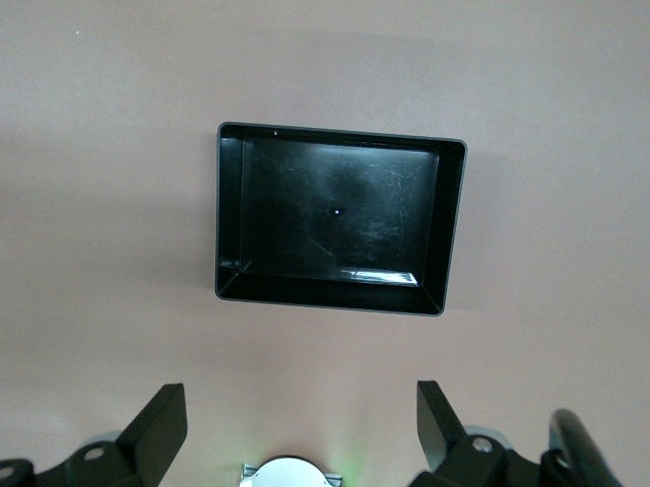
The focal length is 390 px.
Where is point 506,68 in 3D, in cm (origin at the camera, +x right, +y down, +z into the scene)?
(26.1, -25.9, 57.0)

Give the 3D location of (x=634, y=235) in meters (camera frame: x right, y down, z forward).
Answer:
(0.485, -0.015, 0.615)

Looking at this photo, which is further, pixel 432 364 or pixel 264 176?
pixel 432 364

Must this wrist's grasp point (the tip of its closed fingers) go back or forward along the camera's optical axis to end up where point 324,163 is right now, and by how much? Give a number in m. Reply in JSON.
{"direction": "forward", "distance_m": 0.443}

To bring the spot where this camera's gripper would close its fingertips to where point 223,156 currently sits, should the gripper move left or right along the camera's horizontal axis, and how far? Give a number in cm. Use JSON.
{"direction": "left", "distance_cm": 13.3}

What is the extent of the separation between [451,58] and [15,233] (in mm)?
746

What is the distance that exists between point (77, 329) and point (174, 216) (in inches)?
10.81

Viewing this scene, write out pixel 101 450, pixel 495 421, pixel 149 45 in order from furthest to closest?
pixel 495 421 > pixel 149 45 > pixel 101 450

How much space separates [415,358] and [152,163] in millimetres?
538

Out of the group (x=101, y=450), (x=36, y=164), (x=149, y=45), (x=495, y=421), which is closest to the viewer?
(x=101, y=450)

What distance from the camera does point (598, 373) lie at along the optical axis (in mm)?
667

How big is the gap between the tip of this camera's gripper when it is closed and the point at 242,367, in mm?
563

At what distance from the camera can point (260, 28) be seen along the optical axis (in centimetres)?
56.9

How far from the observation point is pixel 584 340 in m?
0.655

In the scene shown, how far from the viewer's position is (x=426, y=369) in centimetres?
67.7

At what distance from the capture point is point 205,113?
0.597 m

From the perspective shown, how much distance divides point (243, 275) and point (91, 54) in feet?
1.322

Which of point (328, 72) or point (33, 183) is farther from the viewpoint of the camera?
point (33, 183)

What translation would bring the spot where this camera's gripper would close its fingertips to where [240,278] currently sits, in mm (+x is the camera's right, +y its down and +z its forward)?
(-127, -7, 457)

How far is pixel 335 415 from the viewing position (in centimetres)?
70.2

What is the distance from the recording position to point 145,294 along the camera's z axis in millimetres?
663

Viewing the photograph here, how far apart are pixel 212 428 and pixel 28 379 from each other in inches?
13.53

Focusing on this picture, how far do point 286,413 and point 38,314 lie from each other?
0.468m

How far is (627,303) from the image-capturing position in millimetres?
639

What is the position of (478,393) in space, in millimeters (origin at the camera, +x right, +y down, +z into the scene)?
(264, 259, 682)

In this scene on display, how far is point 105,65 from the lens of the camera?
1.920 feet
